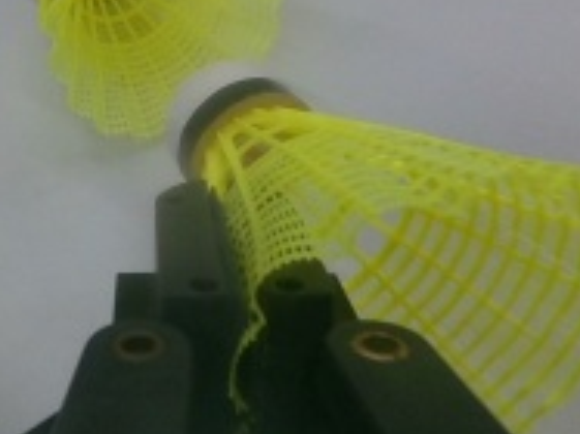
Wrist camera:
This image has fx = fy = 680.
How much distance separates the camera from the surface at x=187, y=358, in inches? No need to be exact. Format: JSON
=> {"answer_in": 3}
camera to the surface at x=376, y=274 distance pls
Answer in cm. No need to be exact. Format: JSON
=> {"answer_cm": 13}
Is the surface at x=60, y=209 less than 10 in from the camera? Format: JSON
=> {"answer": true}
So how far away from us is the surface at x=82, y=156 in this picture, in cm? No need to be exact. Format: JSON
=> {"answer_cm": 18}
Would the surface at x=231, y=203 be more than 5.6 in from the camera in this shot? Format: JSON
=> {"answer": false}
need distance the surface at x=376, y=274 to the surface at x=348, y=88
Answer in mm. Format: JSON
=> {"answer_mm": 79}
